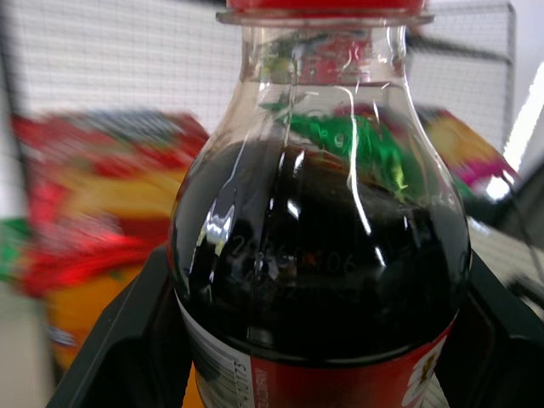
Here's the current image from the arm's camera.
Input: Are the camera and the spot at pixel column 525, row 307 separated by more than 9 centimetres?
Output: Nope.
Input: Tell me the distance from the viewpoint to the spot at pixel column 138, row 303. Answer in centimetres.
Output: 6.5 centimetres.
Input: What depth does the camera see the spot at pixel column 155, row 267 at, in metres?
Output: 0.073 metres.
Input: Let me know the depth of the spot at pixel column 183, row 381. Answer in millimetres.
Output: 74 millimetres.
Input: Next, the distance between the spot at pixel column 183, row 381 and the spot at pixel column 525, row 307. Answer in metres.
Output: 0.071 metres.
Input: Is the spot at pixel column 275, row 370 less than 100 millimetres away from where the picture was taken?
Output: Yep.
